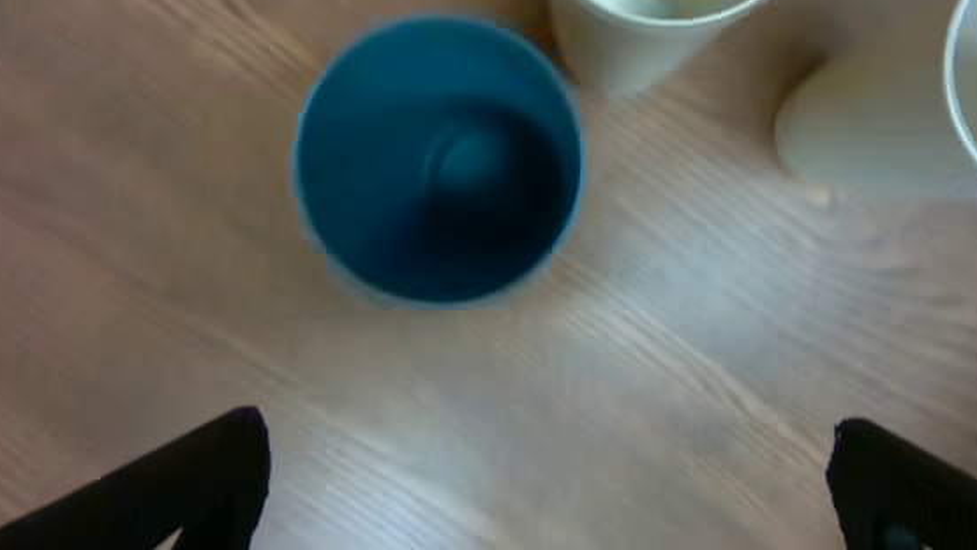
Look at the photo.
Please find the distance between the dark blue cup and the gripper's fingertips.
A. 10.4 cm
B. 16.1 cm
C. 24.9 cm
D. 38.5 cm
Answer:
C
